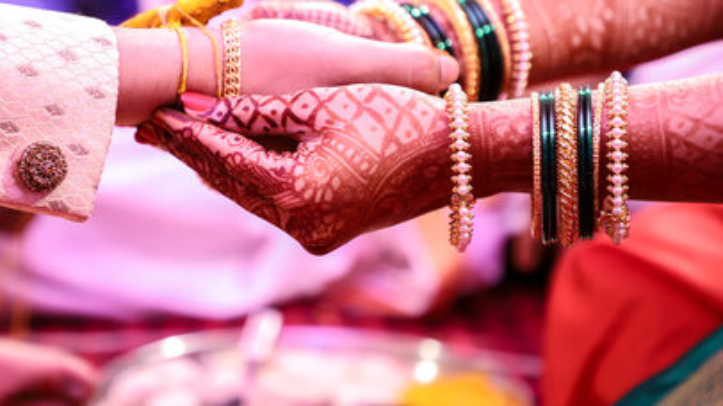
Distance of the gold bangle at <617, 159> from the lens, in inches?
26.1 in
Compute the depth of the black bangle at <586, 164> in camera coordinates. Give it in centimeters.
66.8 cm
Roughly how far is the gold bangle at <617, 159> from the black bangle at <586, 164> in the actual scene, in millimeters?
12 mm
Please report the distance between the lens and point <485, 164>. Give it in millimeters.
683 mm
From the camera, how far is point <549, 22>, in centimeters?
79.0 cm
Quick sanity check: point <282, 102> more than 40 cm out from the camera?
Yes
